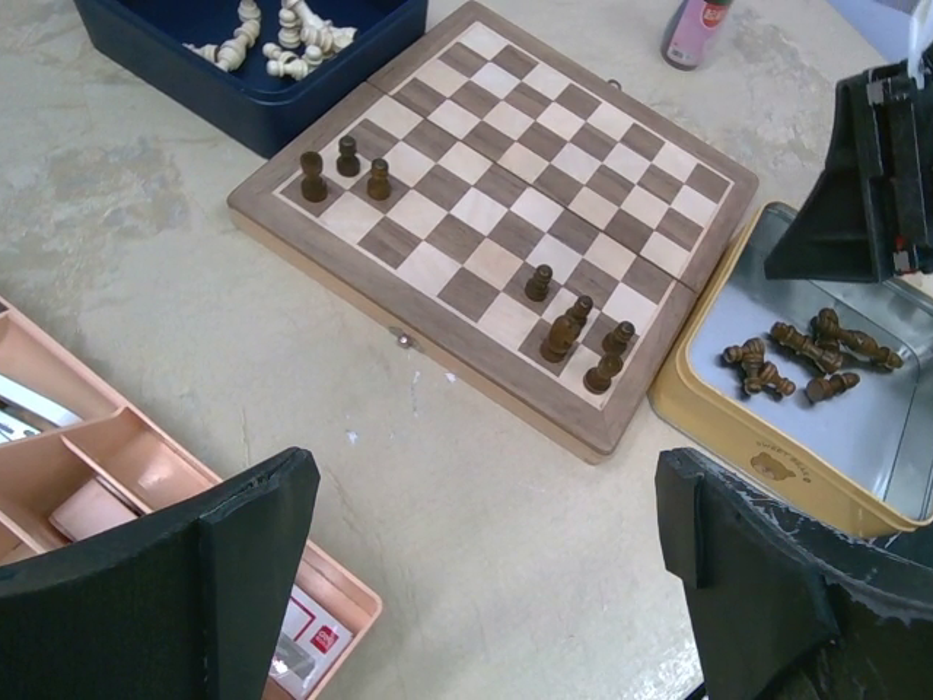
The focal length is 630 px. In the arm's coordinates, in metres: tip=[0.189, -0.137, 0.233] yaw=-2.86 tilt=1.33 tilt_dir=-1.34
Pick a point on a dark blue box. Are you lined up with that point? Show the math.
Dark blue box: pixel (261, 108)
Spot straight below the gripper: (419, 591)
Gap right in the image ≈ -0.128 m
Gap up in the image ≈ 0.277 m
Image right, in the arm's axes = (cos(yaw), sin(yaw)) = (cos(-2.86), sin(-2.86)) = (-0.961, -0.278)
Image up, in the arm's axes = (-sin(yaw), cos(yaw)) = (0.278, -0.961)
Move = gap right × image right + gap up × image up = -0.128 × (-0.961, -0.278) + 0.277 × (0.278, -0.961) = (0.200, -0.231) m
Goal = tip + move = (0.189, -0.137) + (0.200, -0.231) = (0.389, -0.368) m
Distance to move = √(0.200² + (-0.231)²) = 0.306 m
Lined up (within 0.02 m)? 0.306 ≥ 0.02, so no
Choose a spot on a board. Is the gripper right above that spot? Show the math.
Board: pixel (545, 175)
Spot straight below the gripper: (419, 591)
Gap right in the image ≈ 0.065 m
Gap up in the image ≈ 0.285 m
Image right, in the arm's axes = (cos(yaw), sin(yaw)) = (cos(-2.86), sin(-2.86)) = (-0.961, -0.278)
Image up, in the arm's axes = (-sin(yaw), cos(yaw)) = (0.278, -0.961)
Move = gap right × image right + gap up × image up = 0.065 × (-0.961, -0.278) + 0.285 × (0.278, -0.961) = (0.017, -0.292) m
Goal = tip + move = (0.189, -0.137) + (0.017, -0.292) = (0.206, -0.429) m
Distance to move = √(0.017² + (-0.292)²) = 0.292 m
Lined up (within 0.02 m)? 0.292 ≥ 0.02, so no
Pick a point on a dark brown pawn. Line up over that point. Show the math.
Dark brown pawn: pixel (347, 149)
Spot straight below the gripper: (419, 591)
Gap right in the image ≈ -0.072 m
Gap up in the image ≈ 0.255 m
Image right, in the arm's axes = (cos(yaw), sin(yaw)) = (cos(-2.86), sin(-2.86)) = (-0.961, -0.278)
Image up, in the arm's axes = (-sin(yaw), cos(yaw)) = (0.278, -0.961)
Move = gap right × image right + gap up × image up = -0.072 × (-0.961, -0.278) + 0.255 × (0.278, -0.961) = (0.140, -0.225) m
Goal = tip + move = (0.189, -0.137) + (0.140, -0.225) = (0.329, -0.362) m
Distance to move = √(0.140² + (-0.225)²) = 0.265 m
Lined up to begin with (within 0.02 m)? 0.265 ≥ 0.02, so no
